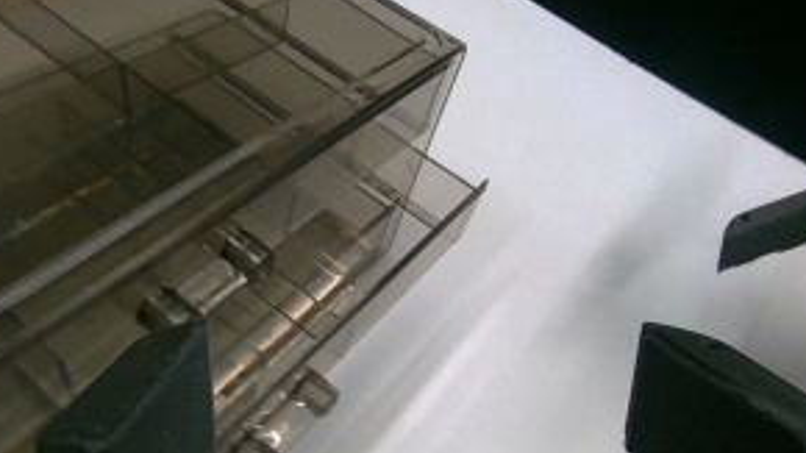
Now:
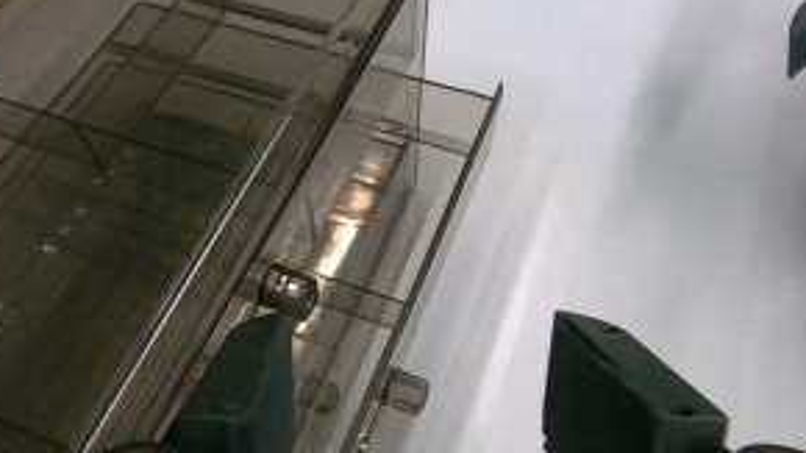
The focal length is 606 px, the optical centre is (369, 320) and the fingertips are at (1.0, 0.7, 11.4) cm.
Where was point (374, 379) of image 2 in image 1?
[289, 373]
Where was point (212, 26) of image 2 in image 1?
[264, 48]
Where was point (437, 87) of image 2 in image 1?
[434, 165]
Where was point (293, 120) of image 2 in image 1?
[281, 138]
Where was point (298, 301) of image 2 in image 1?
[255, 266]
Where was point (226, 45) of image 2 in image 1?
[266, 67]
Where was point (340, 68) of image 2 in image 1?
[344, 111]
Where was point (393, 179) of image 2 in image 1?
[367, 233]
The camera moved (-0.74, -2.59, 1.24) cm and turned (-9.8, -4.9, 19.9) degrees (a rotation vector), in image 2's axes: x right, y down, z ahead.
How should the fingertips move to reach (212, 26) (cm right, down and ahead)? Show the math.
Same point in image 1: (264, 48)
Lens distortion: small
Corrected for the turn = (264, 48) rotated by (9.8, 4.9, -19.9) degrees = (198, -30)
Parallax in y = -30 − 26 = -56 px
Pixels from centre = -30 − 320 = -350 px
Depth = (focal length × move down − pixels from centre × move ahead) ÷ parallax = (606 × (-2.59) − (-350) × 1.24) ÷ (-56) = (-1569.54 − (-434)) ÷ (-56) = -1135.54 ÷ (-56) = 20.3 cm
Right of the camera = (x − centre x) × depth ÷ focal length = (212 − 369) × 20.3 ÷ 606 = -5.3 cm
Down from the camera = (y − centre y) × depth ÷ focal length = (26 − 320) × 20.3 ÷ 606 = -9.8 cm
From the fingertips = (right, down, depth) − fingertips = (-5.3, -9.8, 20.3) − (1.0, 0.7, 11.4) = (-6.3, -10.5, 8.9) cm
Would the fingertips close on that exact spot? no
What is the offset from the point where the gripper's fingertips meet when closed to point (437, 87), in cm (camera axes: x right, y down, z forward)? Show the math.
Same point in image 1: (434, 165)
Lens distortion: small
Corrected for the turn = (434, 165) rotated by (9.8, 4.9, -19.9) degrees = (412, 25)
Parallax in y = 25 − 87 = -62 px
Pixels from centre = 25 − 320 = -295 px
Depth = (focal length × move down − pixels from centre × move ahead) ÷ parallax = (606 × (-2.59) − (-295) × 1.24) ÷ (-62) = (-1569.54 − (-365.8)) ÷ (-62) = -1203.74 ÷ (-62) = 19.4 cm
Right of the camera = (x − centre x) × depth ÷ focal length = (437 − 369) × 19.4 ÷ 606 = 2.2 cm
Down from the camera = (y − centre y) × depth ÷ focal length = (87 − 320) × 19.4 ÷ 606 = -7.5 cm
From the fingertips = (right, down, depth) − fingertips = (2.2, -7.5, 19.4) − (1.0, 0.7, 11.4) = (1.2, -8.2, 8.0) cm
Would the fingertips close on that exact spot? no
